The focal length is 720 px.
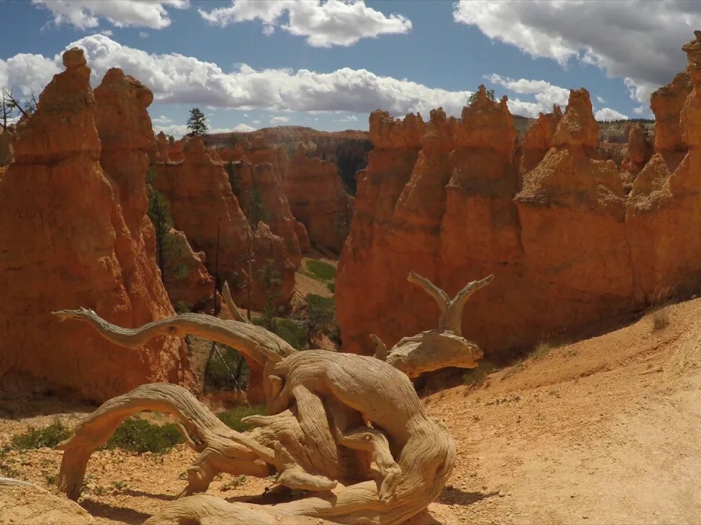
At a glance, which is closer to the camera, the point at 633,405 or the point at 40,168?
the point at 633,405

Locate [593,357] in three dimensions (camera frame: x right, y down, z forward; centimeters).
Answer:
(440, 173, 1289)

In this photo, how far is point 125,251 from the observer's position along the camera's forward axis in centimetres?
1733

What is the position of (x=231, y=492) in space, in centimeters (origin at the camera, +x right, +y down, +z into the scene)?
(-133, 256, 802)

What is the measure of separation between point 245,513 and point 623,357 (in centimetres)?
829

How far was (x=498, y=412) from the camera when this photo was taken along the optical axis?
11.4 metres

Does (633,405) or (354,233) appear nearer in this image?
(633,405)

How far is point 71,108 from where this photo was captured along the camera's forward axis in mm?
16076

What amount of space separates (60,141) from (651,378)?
12.9 meters

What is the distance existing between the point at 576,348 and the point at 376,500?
840 centimetres

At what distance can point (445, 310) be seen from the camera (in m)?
8.91

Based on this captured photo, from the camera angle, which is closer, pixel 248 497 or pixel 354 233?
pixel 248 497

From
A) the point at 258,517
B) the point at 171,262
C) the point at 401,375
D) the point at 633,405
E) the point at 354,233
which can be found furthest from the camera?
the point at 171,262

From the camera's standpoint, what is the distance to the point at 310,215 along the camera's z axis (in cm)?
5197

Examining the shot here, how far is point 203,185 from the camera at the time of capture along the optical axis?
3320 centimetres

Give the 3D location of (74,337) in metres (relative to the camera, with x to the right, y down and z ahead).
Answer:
(-6.10, 1.67, 16.07)

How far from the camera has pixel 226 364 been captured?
23.3 m

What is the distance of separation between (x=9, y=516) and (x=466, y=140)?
14243 millimetres

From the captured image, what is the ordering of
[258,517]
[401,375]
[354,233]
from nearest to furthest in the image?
[258,517] < [401,375] < [354,233]

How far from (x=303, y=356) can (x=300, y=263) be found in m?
35.3

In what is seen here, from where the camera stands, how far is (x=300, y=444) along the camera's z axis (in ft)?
23.1

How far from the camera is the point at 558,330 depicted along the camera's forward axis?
52.4 feet

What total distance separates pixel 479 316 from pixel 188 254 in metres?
14.4
